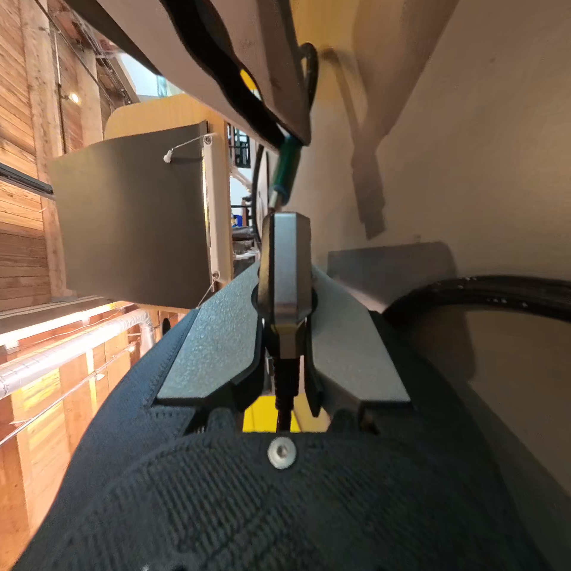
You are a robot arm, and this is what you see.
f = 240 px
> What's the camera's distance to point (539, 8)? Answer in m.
It's 0.050 m away.
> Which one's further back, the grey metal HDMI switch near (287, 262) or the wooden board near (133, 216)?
The wooden board, by depth.
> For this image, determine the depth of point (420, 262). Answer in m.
Roughly 0.085 m.
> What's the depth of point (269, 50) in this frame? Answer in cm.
Roughly 8.7 cm from the viewpoint.
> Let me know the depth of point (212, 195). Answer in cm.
Somewhere near 34.2 cm.
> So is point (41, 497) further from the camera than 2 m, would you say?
Yes
